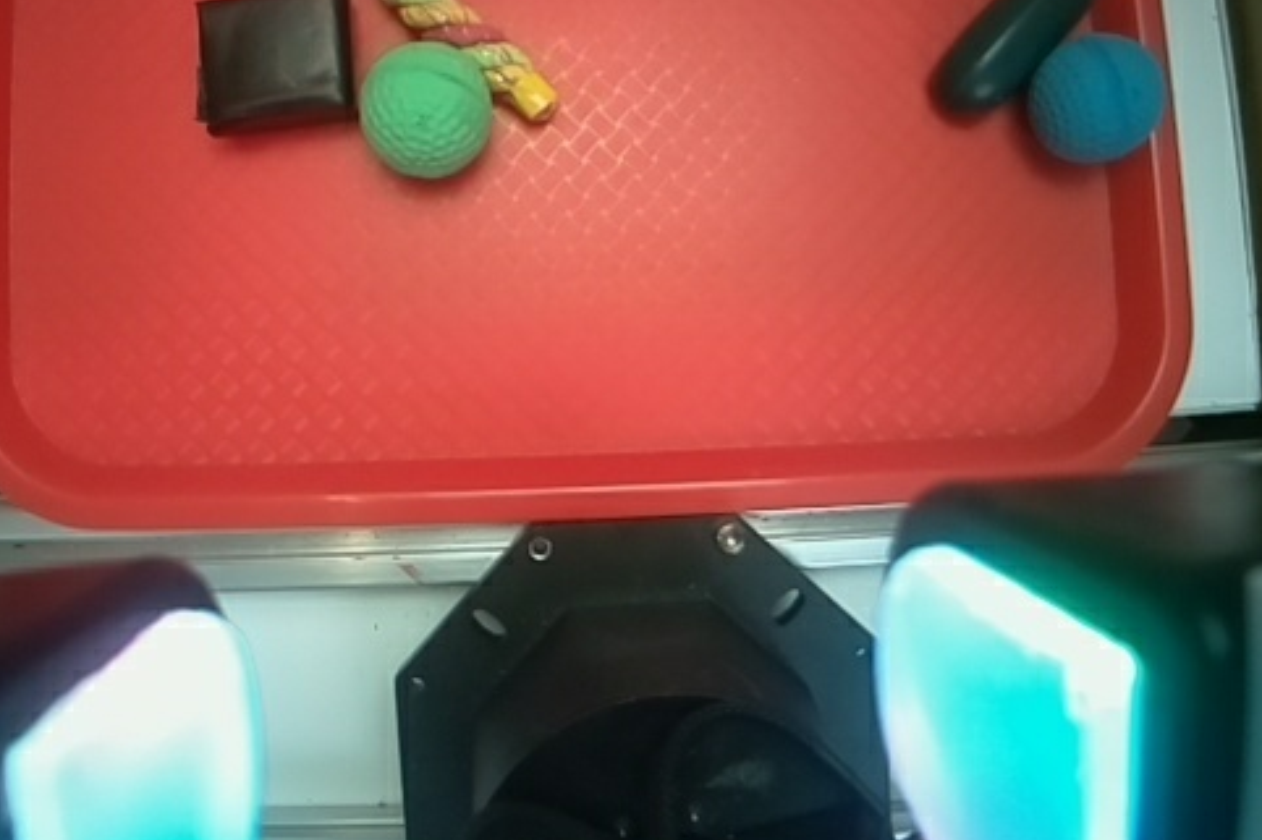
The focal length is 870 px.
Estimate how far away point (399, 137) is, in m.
0.26
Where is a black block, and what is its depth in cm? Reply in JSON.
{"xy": [276, 53], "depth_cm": 26.8}
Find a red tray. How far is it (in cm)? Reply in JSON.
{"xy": [566, 425], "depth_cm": 28.3}
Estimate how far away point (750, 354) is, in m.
0.29
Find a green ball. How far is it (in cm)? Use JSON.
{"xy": [428, 111], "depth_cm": 25.4}
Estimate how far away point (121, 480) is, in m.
0.27
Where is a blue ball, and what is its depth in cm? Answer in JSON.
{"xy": [1093, 100], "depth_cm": 26.6}
